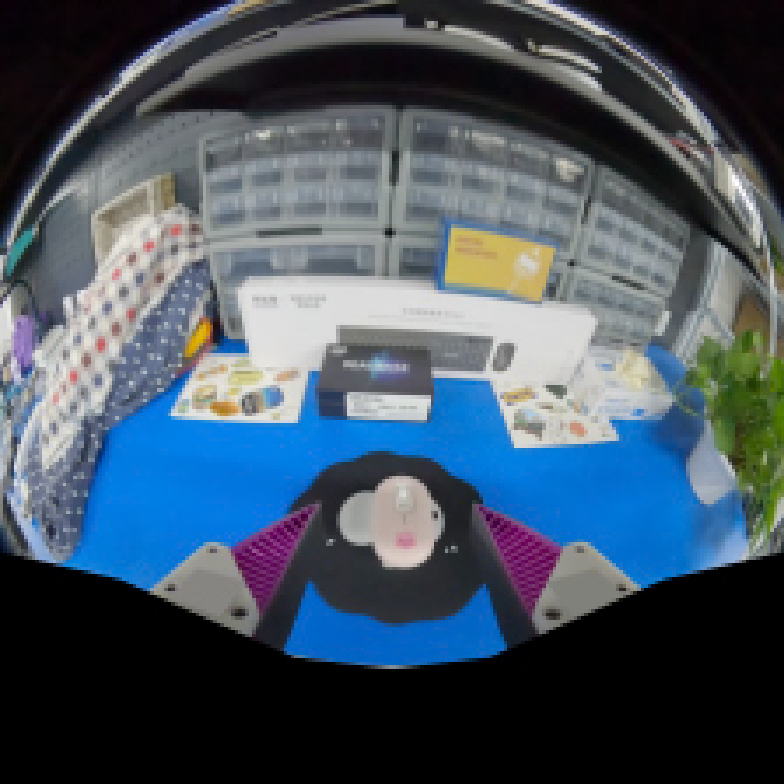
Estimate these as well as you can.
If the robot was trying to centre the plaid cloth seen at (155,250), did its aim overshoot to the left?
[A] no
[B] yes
[A]

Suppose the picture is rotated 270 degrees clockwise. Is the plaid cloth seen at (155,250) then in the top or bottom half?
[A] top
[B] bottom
[B]

